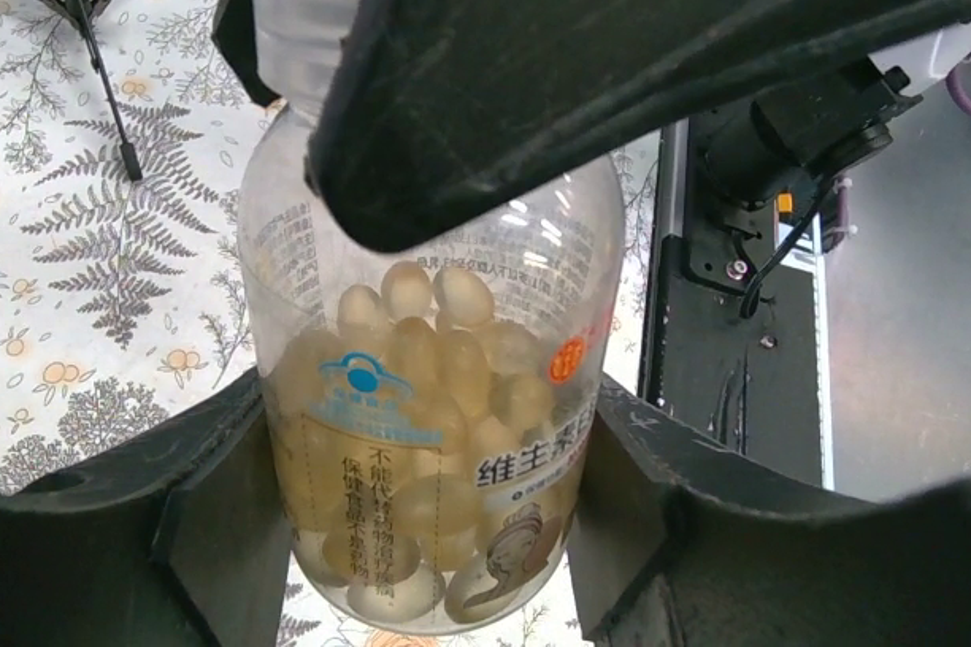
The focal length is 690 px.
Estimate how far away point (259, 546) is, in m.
0.101
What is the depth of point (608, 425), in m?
0.096
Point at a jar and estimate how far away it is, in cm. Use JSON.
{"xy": [429, 346], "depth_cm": 7.2}
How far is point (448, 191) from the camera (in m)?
0.057
